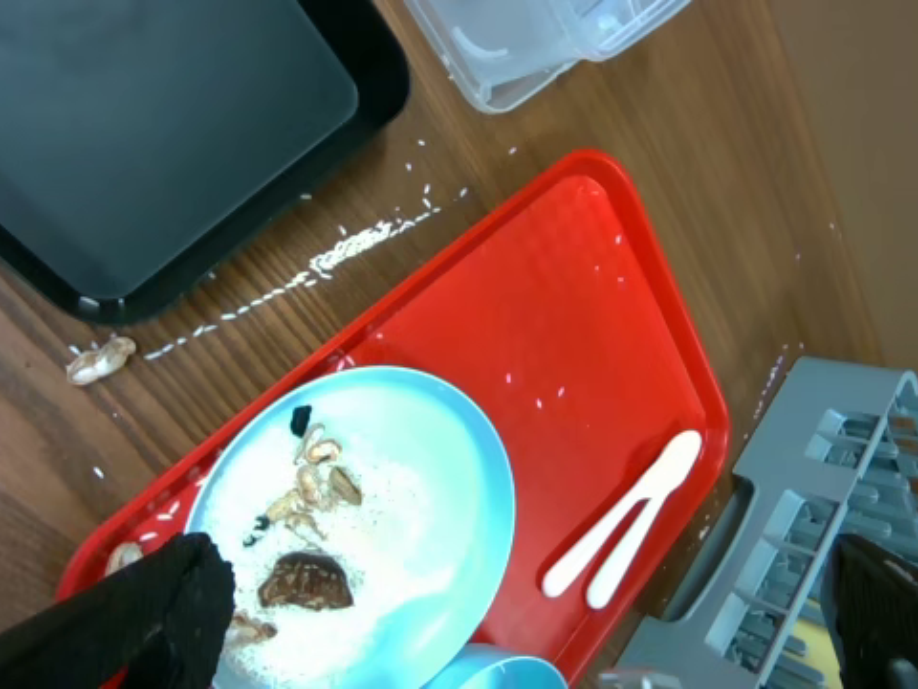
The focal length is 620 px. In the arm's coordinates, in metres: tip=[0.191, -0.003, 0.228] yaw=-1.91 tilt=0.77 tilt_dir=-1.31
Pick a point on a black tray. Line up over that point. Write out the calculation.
Black tray: pixel (132, 295)
Going straight down, the gripper lands at: (195, 394)
Error right in the picture ≈ -0.024 m
Error up in the picture ≈ 0.044 m
Picture right, in the arm's axes = (cos(yaw), sin(yaw)) = (cos(-1.91), sin(-1.91)) = (-0.333, -0.943)
Picture up, in the arm's axes = (-sin(yaw), cos(yaw)) = (0.943, -0.333)
Move = error right × picture right + error up × picture up = -0.024 × (-0.333, -0.943) + 0.044 × (0.943, -0.333) = (0.049, 0.008) m
Goal = tip + move = (0.191, -0.003) + (0.049, 0.008) = (0.240, 0.005) m
Length of the move = √(0.049² + 0.008²) = 0.050 m
Already lined up (within 0.02 m)? 0.050 ≥ 0.02, so no
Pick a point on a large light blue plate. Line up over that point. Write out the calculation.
Large light blue plate: pixel (383, 404)
Going straight down, the gripper lands at: (195, 394)
Error right in the picture ≈ 0.089 m
Error up in the picture ≈ -0.011 m
Picture right, in the arm's axes = (cos(yaw), sin(yaw)) = (cos(-1.91), sin(-1.91)) = (-0.333, -0.943)
Picture up, in the arm's axes = (-sin(yaw), cos(yaw)) = (0.943, -0.333)
Move = error right × picture right + error up × picture up = 0.089 × (-0.333, -0.943) + (-0.011) × (0.943, -0.333) = (-0.040, -0.080) m
Goal = tip + move = (0.191, -0.003) + (-0.040, -0.080) = (0.151, -0.083) m
Length of the move = √((-0.040)² + (-0.080)²) = 0.089 m
Already lined up (within 0.02 m)? 0.089 ≥ 0.02, so no
